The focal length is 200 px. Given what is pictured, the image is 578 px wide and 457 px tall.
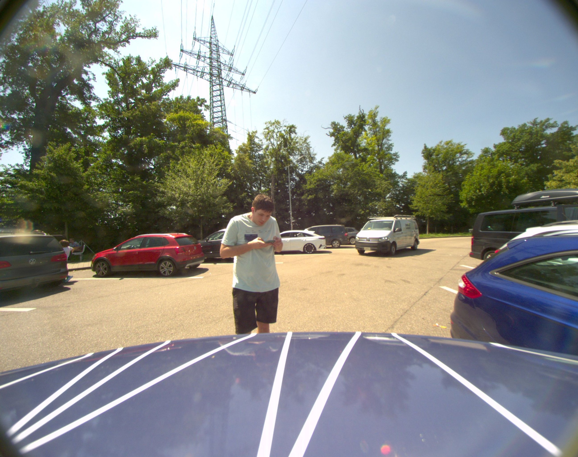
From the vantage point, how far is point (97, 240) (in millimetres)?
18329

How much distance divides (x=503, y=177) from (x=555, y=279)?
1279 inches

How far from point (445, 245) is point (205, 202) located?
19.1 meters

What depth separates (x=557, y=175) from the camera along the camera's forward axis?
48.0 feet

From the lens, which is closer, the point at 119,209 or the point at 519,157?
the point at 119,209

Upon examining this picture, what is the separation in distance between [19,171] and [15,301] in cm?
2242

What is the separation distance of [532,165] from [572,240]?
6318 centimetres

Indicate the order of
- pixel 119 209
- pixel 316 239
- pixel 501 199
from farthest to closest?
pixel 501 199 > pixel 119 209 > pixel 316 239

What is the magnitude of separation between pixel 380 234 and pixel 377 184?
67.3 feet

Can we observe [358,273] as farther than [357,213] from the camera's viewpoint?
No

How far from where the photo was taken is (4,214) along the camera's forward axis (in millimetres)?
15358

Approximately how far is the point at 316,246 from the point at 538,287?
10.5 m

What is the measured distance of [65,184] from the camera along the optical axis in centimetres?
1193

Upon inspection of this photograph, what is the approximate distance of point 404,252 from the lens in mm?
12499

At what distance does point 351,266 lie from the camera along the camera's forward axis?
845 cm

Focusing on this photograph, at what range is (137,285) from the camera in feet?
21.1

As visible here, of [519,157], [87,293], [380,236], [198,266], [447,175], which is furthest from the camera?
[519,157]

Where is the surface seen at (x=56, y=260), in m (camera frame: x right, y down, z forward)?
(-6.55, 0.84, 5.70)

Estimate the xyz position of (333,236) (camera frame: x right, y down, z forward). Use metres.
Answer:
(3.15, 0.43, 14.62)

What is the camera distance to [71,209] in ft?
39.6

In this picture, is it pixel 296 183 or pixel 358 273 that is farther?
pixel 296 183

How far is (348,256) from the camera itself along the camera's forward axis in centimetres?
1118

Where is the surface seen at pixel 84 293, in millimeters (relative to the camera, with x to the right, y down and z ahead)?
(-5846, 1778, 5763)
